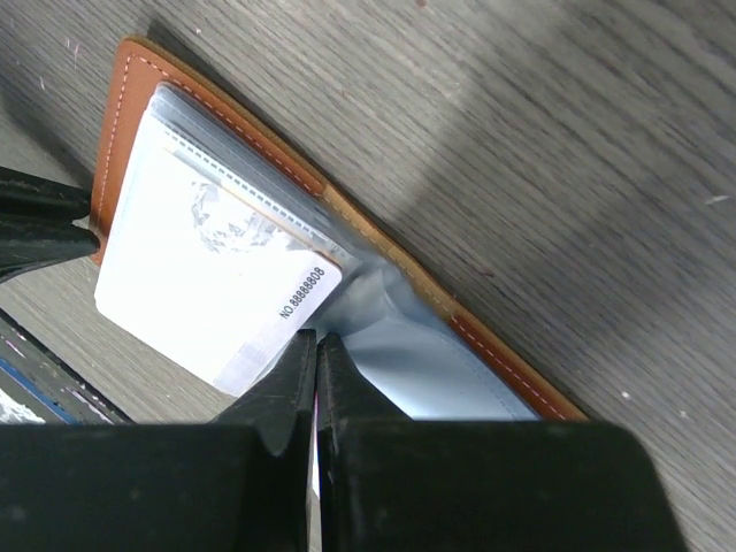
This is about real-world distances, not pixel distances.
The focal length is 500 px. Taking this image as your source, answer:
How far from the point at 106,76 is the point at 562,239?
0.123m

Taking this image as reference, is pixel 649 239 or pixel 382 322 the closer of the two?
pixel 649 239

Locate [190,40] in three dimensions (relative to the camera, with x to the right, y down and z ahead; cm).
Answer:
(-4.1, -5.5, 11.3)

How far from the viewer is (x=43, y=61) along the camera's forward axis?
5.36 inches

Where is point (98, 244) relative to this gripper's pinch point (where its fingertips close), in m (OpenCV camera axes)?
(-0.074, -0.031, 0.011)

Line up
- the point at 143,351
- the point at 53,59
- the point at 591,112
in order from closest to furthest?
the point at 591,112 → the point at 53,59 → the point at 143,351

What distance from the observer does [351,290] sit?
0.410 ft

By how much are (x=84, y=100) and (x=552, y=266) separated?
135 millimetres

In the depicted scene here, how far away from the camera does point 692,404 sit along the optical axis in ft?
0.374

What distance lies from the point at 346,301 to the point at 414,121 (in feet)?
0.157

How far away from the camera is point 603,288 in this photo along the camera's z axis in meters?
0.107

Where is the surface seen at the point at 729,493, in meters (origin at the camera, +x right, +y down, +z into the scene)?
(0.085, 0.052, 0.124)

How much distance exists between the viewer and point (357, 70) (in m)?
0.101

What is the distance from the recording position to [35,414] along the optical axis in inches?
13.07

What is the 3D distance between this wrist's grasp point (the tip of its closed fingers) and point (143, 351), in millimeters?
106

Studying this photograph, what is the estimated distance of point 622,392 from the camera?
12.0 cm

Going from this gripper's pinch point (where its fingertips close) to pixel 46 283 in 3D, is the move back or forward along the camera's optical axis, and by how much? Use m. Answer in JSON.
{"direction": "forward", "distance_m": 0.068}

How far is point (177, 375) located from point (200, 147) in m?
0.133

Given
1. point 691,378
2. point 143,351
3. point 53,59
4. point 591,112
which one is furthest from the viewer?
point 143,351

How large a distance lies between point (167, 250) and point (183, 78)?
0.044 m

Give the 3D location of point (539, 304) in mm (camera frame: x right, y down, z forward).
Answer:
(38, 6, 115)

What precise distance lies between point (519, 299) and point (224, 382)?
0.099 meters

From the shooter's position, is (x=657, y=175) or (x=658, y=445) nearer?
(x=657, y=175)

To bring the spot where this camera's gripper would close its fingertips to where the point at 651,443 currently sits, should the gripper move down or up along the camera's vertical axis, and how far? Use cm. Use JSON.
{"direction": "down", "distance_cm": 2.1}

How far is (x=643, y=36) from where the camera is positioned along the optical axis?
0.080 meters

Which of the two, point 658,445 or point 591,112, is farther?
point 658,445

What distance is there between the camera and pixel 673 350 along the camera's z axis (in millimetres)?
108
